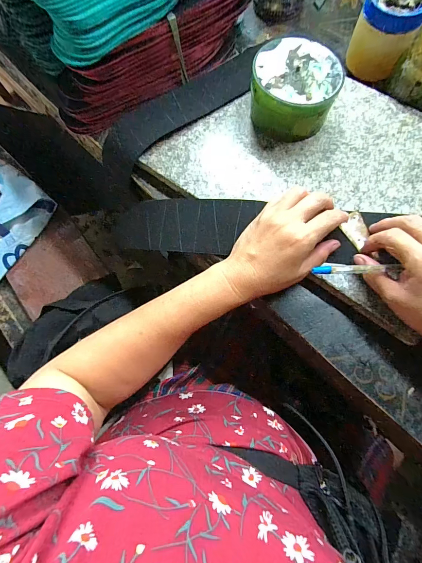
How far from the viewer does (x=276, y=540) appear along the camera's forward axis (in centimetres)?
21.3

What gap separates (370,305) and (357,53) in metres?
0.358

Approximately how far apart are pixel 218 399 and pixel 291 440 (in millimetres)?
102

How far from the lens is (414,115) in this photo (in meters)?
0.380

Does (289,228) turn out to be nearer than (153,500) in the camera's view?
No

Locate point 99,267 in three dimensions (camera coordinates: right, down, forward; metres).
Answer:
(-0.234, -0.030, 0.613)

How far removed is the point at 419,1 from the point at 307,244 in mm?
330

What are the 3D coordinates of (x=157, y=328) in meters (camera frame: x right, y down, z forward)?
(-0.055, 0.048, 0.300)

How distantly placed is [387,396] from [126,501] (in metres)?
0.258

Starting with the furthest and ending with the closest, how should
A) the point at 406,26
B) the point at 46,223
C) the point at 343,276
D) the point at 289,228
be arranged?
the point at 46,223 → the point at 406,26 → the point at 343,276 → the point at 289,228

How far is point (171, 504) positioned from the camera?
200 millimetres

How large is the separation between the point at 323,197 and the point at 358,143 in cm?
14.0

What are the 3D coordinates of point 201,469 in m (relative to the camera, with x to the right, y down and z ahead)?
(-0.008, 0.156, 0.242)

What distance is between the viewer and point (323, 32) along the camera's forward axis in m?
0.462

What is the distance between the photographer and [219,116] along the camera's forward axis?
39.4 centimetres

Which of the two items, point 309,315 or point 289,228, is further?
point 309,315

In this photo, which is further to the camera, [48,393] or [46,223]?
[46,223]

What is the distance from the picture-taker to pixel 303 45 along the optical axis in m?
0.347

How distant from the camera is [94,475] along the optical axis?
0.215 meters

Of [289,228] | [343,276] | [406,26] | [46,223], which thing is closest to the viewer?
[289,228]

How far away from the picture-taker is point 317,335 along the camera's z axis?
31.8 centimetres

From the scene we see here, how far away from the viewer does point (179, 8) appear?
351 mm

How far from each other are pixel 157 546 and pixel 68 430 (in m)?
0.105
